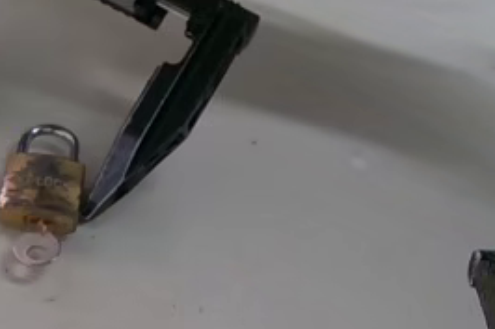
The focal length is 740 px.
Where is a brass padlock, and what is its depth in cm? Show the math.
Pixel: (45, 183)
Edge pixels: (5, 173), (83, 184)
Size in the image = √((83 - 5)² + (184 - 173)²) = 79 px
True size ≈ 2.3 cm
Depth = focal length · true size / size in the image = 740 · 2.3 / 79 = 21.5 cm
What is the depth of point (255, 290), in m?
0.216
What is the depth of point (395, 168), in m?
0.272
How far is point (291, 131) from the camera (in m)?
0.272
